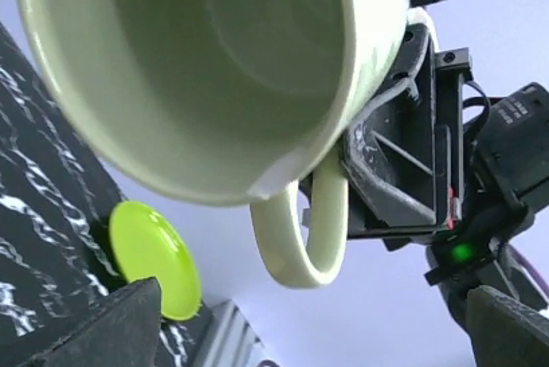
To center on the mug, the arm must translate left.
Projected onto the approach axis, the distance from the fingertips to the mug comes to 3.2 in.
